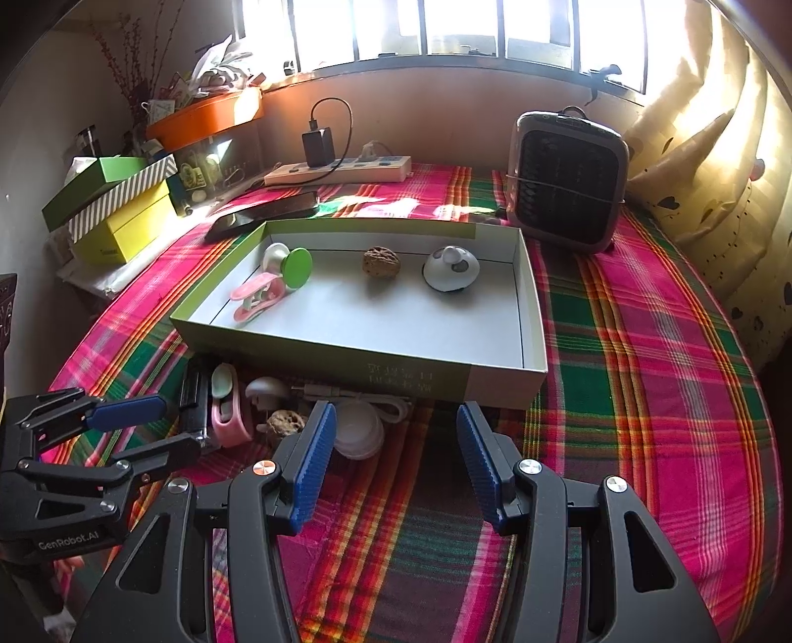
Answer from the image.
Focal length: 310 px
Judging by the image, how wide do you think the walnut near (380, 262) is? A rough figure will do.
1 inch

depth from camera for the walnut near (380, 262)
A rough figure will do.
9 inches

